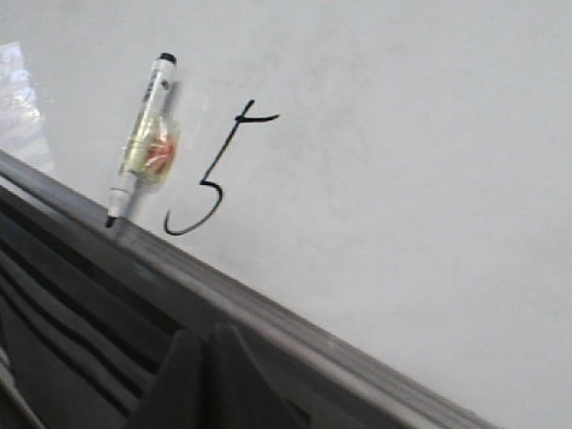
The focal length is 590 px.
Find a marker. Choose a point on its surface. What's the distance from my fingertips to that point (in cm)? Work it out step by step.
Where the fingertips would meet: at (211, 373), depth ~ 11.7 cm
Marker: at (164, 66), depth ~ 40.7 cm
Ahead = object depth - fingertip depth = 40.7 - 11.7 = 29.0 cm
Right of the fingertips ~ -3.1 cm
Down from the fingertips ~ -13.3 cm
Straight-line distance = sqrt(ahead**2 + right**2 + down**2) = sqrt(29.0**2 + (-3.1)**2 + (-13.3)**2) = 32.1 cm
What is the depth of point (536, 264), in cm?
24.2
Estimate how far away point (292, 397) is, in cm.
30.5
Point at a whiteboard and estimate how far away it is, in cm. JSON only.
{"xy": [407, 208], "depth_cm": 28.5}
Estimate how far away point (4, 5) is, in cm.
68.1
